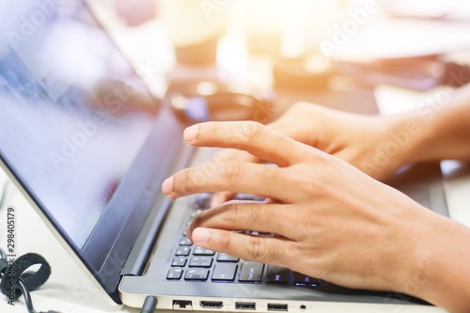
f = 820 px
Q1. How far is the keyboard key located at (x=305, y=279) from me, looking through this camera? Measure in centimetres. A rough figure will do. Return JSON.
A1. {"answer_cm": 67}

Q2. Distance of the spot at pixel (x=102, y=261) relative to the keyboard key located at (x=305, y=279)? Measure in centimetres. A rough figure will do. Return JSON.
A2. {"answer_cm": 17}

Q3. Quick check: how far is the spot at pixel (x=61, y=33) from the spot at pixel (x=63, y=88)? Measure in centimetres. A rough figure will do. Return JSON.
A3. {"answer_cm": 7}

